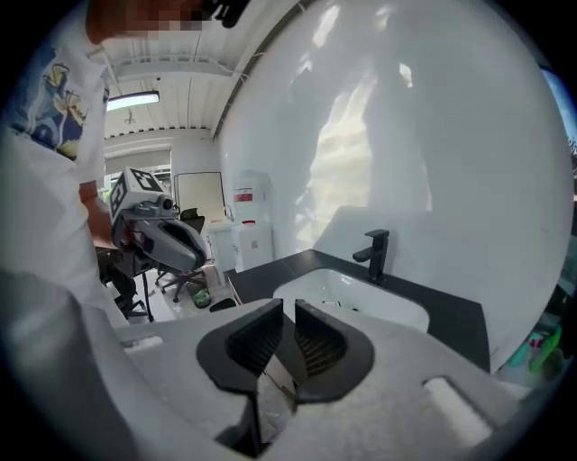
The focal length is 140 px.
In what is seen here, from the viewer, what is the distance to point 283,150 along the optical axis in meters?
0.868

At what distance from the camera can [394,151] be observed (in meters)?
0.370

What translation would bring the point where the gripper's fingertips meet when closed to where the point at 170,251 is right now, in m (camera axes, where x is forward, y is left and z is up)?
(0.025, 0.132, 0.027)

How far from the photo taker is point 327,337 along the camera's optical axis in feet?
0.217

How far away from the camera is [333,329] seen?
63 millimetres

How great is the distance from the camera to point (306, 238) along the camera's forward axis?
2.729 ft

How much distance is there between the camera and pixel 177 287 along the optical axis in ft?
4.498

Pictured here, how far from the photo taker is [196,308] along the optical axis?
123.1cm

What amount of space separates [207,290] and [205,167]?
2.706 meters

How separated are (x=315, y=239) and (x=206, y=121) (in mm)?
3502

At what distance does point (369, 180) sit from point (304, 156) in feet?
1.341

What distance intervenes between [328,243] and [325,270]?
0.166 m

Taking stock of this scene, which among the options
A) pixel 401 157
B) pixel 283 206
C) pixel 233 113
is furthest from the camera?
pixel 233 113

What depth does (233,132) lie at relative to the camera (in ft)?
5.703

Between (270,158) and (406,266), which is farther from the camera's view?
(270,158)

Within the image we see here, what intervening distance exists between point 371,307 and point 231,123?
8.931 feet

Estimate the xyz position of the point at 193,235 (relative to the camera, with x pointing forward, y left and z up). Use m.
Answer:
(0.183, 0.143, -0.009)

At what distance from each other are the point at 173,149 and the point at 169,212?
12.105ft

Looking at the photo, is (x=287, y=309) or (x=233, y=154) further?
(x=233, y=154)

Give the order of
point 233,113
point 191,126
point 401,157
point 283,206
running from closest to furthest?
point 401,157 < point 283,206 < point 233,113 < point 191,126

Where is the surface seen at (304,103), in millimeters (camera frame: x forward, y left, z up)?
(634, -97, 745)

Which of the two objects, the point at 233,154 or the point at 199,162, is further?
the point at 199,162

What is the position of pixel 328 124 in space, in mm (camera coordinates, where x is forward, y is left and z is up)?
(552, -198, 511)

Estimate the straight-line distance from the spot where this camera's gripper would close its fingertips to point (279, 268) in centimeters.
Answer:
49.9

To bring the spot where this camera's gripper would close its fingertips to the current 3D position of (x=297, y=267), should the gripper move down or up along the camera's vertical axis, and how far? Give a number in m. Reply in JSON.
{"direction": "down", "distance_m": 0.118}

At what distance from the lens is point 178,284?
4.631 feet

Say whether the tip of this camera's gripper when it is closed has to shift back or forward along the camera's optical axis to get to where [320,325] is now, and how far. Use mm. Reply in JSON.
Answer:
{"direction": "back", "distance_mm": 34}
